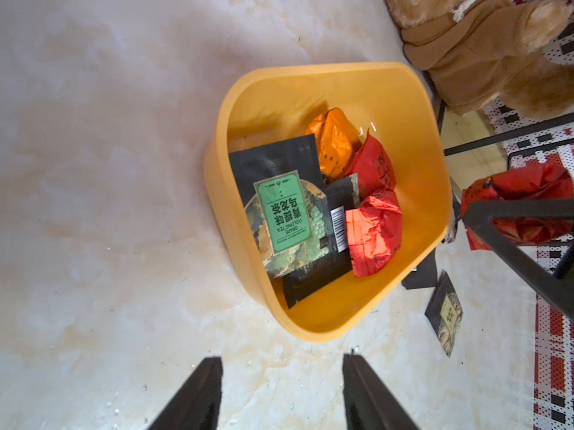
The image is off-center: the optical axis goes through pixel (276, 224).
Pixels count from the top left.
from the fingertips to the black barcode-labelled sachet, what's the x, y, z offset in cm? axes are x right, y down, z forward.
(4.7, -5.9, 12.1)

